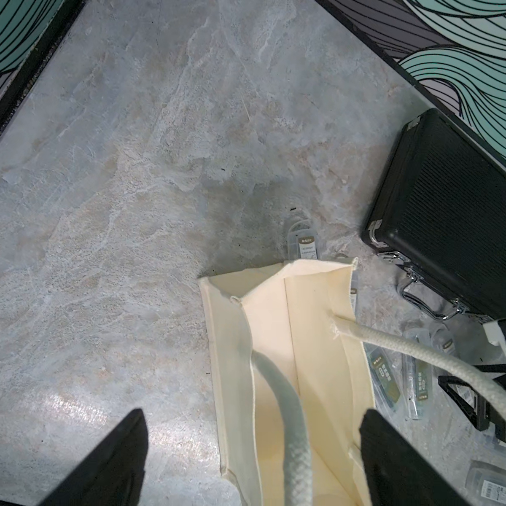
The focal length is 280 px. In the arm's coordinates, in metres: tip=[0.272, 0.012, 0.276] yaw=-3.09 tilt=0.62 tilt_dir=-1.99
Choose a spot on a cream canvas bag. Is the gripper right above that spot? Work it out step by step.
Cream canvas bag: at (292, 350)
Spot straight below the gripper: (186, 317)
Gap right in the image ≈ 0.138 m
Gap up in the image ≈ -0.044 m
Image right, in the arm's axes = (cos(yaw), sin(yaw)) = (cos(-3.09), sin(-3.09)) = (-0.999, -0.052)
Image up, in the arm's axes = (-sin(yaw), cos(yaw)) = (0.052, -0.999)
Move = gap right * image right + gap up * image up = 0.138 * (-0.999, -0.052) + (-0.044) * (0.052, -0.999) = (-0.140, 0.037) m
Goal = tip + move = (0.272, 0.012) + (-0.140, 0.037) = (0.132, 0.049) m
Distance to move = sqrt((-0.140)^2 + 0.037^2) = 0.145 m
Lined up (within 0.02 m)? 0.145 >= 0.02, so no
